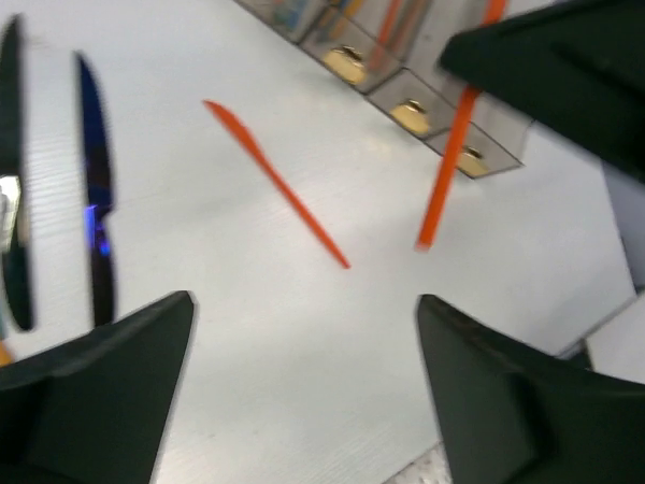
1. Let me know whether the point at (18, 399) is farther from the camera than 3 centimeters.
Yes.
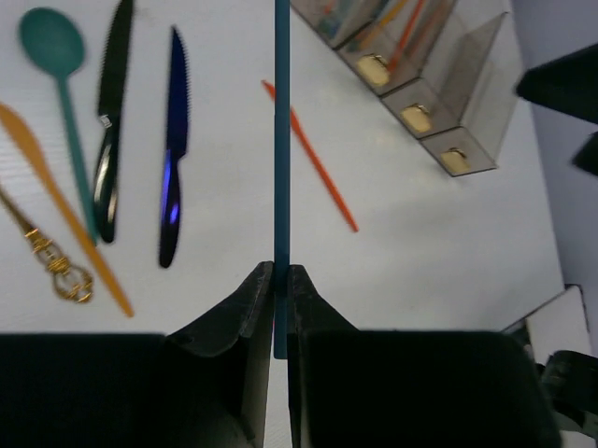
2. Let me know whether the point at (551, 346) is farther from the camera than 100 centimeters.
No.
